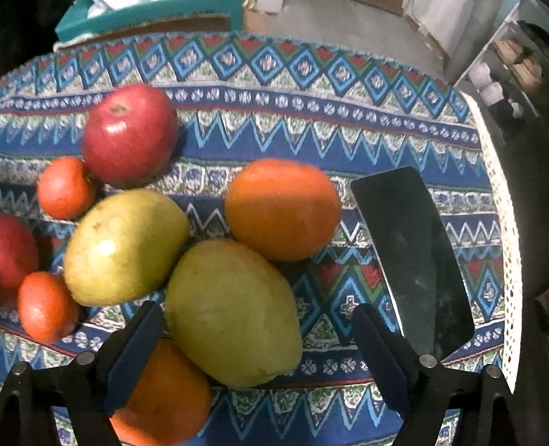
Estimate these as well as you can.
I need to know if the surface at (449, 141) is closer than 30 cm to the camera. (yes/no)
yes
Depth estimate for the surface at (131, 327), please. [cm]
roughly 7.9 cm
Determine the distance from the surface at (177, 341) to the surface at (177, 376). [cm]
roughly 1.7 cm
What depth does the camera see the surface at (177, 376) at in cm?
roughly 9.8 cm
Which of these two is further from the camera: the surface at (64, 323), the surface at (178, 440)?
the surface at (64, 323)
Range to the surface at (177, 341) in cm?
roughly 10.7 cm
